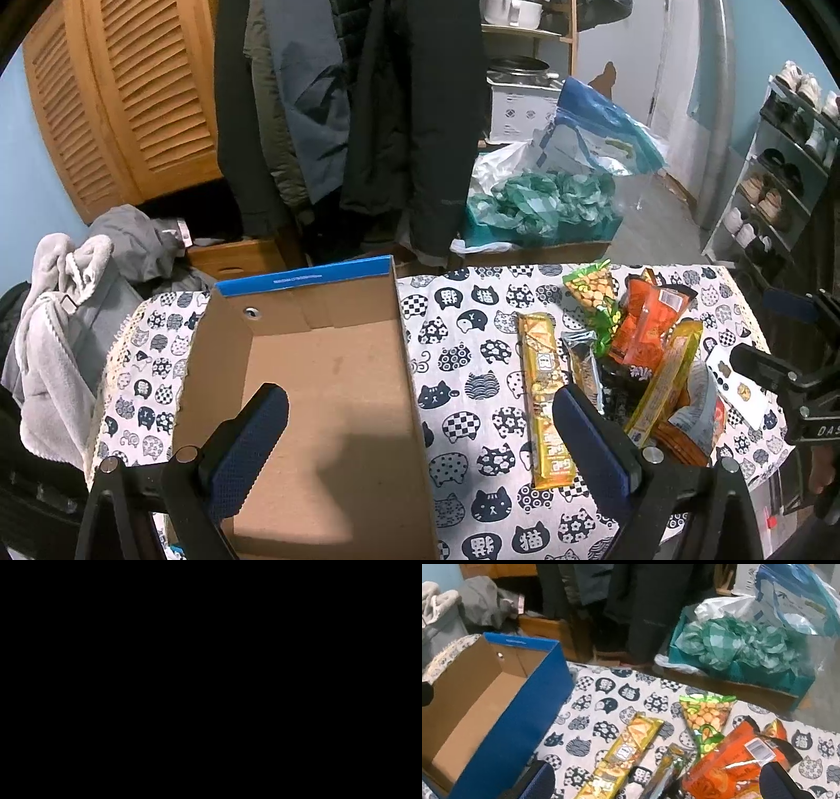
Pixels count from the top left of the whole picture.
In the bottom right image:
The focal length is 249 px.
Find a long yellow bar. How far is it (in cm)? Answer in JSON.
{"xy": [612, 776], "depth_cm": 31.1}
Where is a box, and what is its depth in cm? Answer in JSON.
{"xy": [479, 724], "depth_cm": 39.9}
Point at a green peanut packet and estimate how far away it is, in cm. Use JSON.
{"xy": [704, 716], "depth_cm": 33.6}
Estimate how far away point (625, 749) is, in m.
0.339
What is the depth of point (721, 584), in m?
0.731
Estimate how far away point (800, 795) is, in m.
0.076
